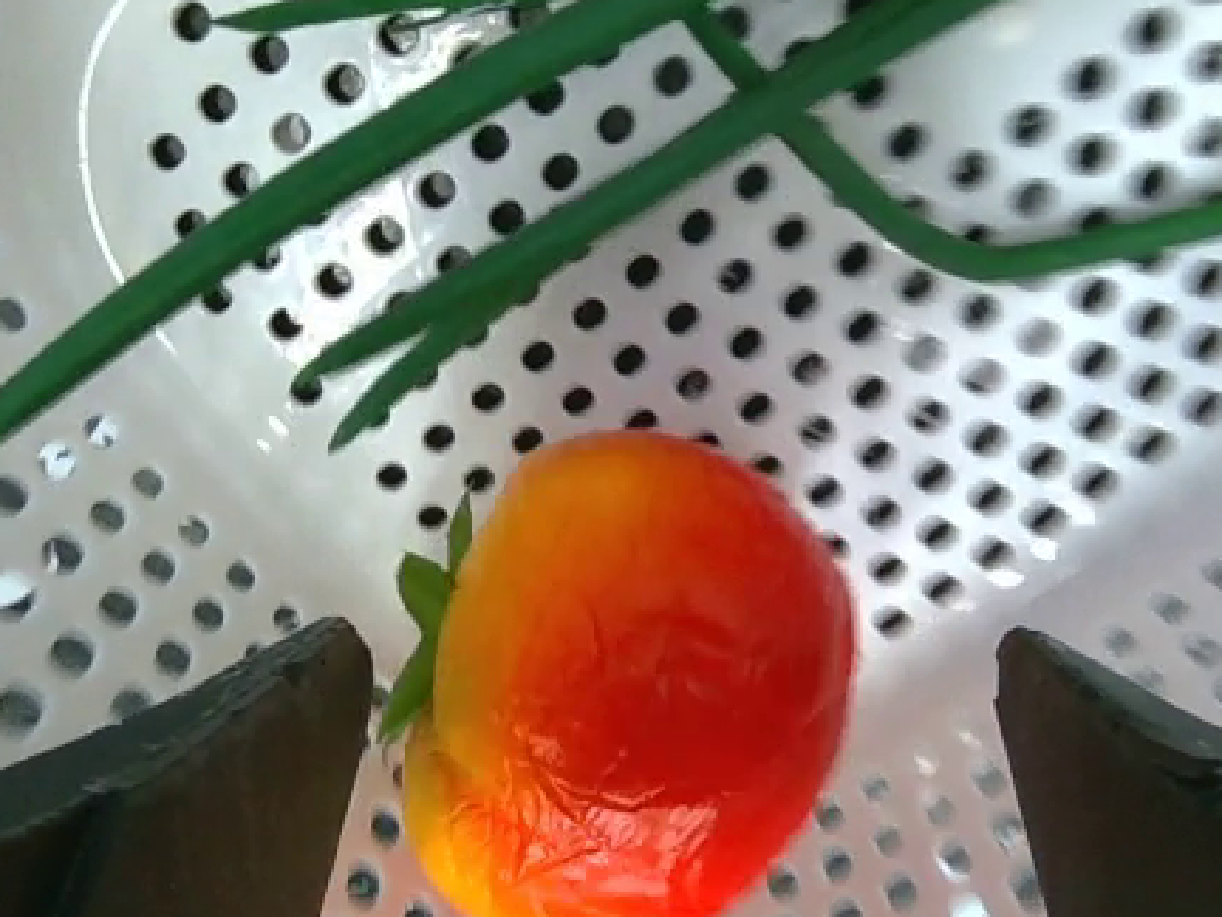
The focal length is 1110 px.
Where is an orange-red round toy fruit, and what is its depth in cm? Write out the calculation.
Position in the image: (626, 737)
Edge pixels: (440, 640), (833, 758)
Span in pixels = sqrt((833 - 440)^2 + (758 - 640)^2) = 410 px
True span: about 6.0 cm
Distance from the camera = focal length * true span / span in pixels = 1110 * 6.0 / 410 = 16.2 cm
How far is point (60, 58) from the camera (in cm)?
16.7
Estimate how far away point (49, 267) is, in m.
0.176
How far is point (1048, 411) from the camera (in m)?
0.205
